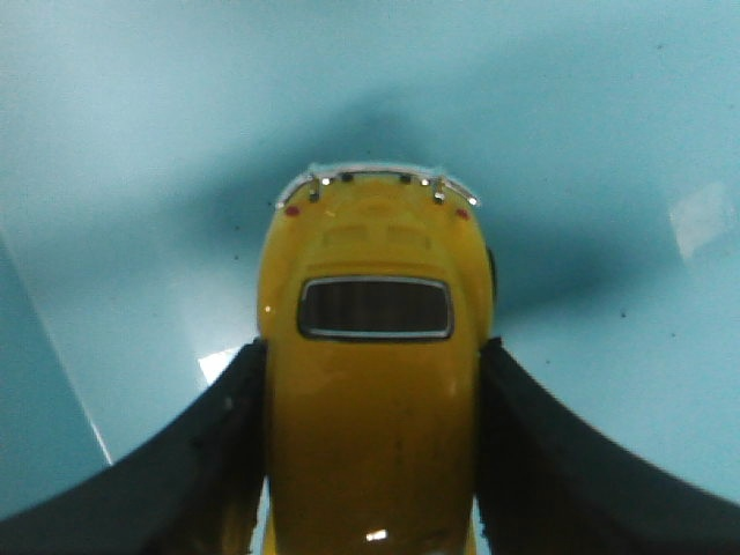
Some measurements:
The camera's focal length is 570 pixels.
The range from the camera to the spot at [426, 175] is 14 cm.
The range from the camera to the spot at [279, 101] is 15 cm.
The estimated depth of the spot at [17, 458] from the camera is 13 cm.
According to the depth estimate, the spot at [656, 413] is 16 cm from the camera.
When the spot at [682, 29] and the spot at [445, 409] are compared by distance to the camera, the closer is the spot at [445, 409].
